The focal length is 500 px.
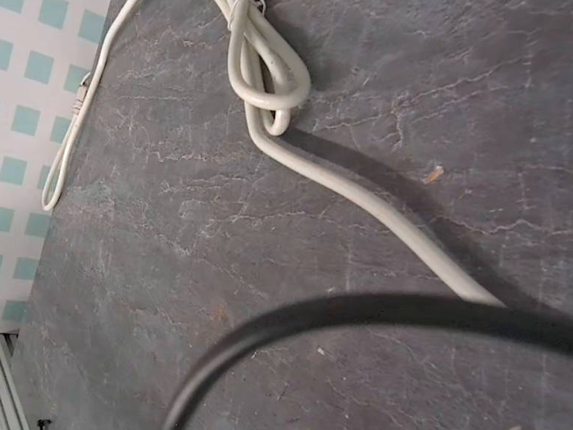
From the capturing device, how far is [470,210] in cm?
22.8

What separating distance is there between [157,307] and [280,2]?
7.97 inches

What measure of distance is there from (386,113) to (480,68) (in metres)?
0.040

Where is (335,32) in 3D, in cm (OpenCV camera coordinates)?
(2.1, -8.9, 28.6)

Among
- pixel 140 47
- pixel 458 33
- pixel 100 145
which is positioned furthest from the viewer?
pixel 100 145

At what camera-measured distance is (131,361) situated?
36.3 centimetres

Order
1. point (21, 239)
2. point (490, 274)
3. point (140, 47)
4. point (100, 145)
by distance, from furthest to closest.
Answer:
point (21, 239), point (100, 145), point (140, 47), point (490, 274)

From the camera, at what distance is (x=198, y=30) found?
37.1cm

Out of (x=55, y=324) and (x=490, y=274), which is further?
(x=55, y=324)

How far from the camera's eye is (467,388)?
21.7 cm

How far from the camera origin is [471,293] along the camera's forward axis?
0.215m

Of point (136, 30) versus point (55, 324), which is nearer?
point (136, 30)

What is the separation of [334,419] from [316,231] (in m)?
0.085

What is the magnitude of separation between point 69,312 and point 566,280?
390mm

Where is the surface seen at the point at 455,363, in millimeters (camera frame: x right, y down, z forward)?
(60, 53, 222)

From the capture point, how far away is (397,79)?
25.8cm

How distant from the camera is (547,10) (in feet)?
0.732

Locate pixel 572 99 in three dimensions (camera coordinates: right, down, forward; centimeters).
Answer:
(9.2, -3.7, 21.4)

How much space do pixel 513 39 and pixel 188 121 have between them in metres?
0.202

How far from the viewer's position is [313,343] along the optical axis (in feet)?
0.865

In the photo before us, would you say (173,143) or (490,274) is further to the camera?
(173,143)

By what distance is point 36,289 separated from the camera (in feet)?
1.689

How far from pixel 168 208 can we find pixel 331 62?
0.149 metres
